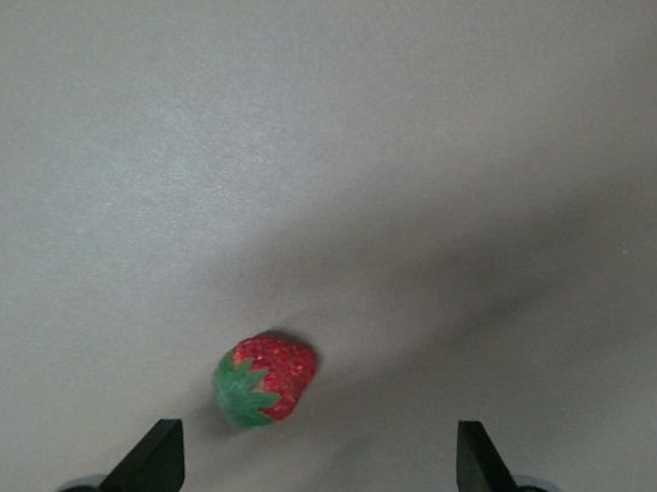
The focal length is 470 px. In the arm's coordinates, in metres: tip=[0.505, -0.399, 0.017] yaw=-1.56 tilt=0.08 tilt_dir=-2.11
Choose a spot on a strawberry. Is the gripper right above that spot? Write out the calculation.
Strawberry: pixel (266, 378)
Where the gripper would land: (321, 401)
Offset right in the picture ≈ -0.020 m
Offset up in the picture ≈ 0.016 m
Picture right, in the arm's axes = (cos(yaw), sin(yaw)) = (cos(-1.56), sin(-1.56)) = (0.011, -1.000)
Picture up, in the arm's axes = (-sin(yaw), cos(yaw)) = (1.000, 0.011)
Move = offset right × picture right + offset up × picture up = -0.020 × (0.011, -1.000) + 0.016 × (1.000, 0.011) = (0.016, 0.020) m
New position = tip + move = (0.505, -0.399) + (0.016, 0.020) = (0.521, -0.379) m
Length of the move = √(0.016² + 0.020²) = 0.026 m
Lined up (within 0.02 m)? 0.026 ≥ 0.02, so no
